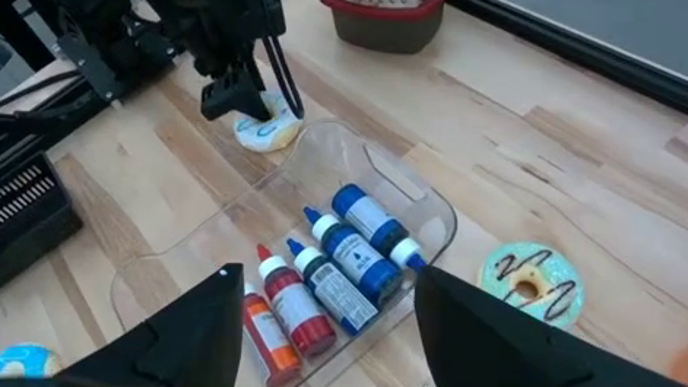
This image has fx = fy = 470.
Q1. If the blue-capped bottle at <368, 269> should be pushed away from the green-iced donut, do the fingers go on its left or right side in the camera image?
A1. Right

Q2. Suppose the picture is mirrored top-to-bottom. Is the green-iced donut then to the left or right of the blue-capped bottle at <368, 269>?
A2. Right

